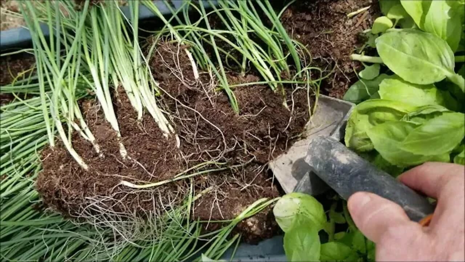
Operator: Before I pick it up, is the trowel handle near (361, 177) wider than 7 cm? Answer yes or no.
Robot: no
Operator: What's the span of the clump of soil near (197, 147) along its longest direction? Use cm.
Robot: About 23.4 cm.
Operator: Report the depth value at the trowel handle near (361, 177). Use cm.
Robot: It's about 49.1 cm away.
